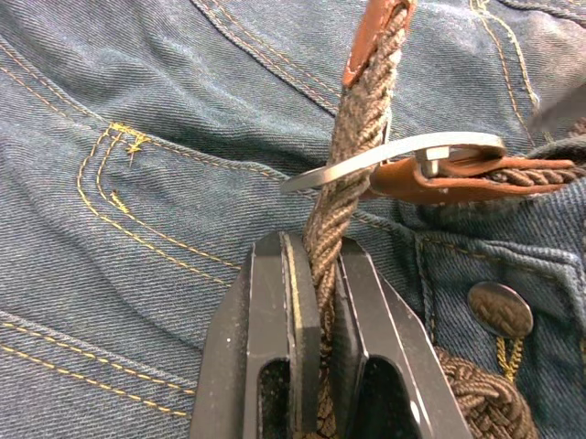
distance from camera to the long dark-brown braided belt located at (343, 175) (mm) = 69
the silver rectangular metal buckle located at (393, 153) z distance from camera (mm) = 68
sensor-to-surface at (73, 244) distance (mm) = 111
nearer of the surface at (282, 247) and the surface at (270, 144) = surface at (282, 247)
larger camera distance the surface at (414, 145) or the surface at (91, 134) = surface at (91, 134)
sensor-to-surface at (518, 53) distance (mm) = 161
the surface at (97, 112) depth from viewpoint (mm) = 137
